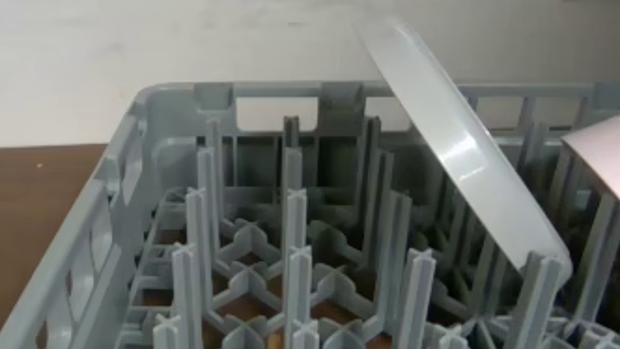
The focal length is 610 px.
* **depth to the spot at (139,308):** 34.7cm.
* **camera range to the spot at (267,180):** 47.1cm.
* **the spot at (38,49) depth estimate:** 55.2cm.
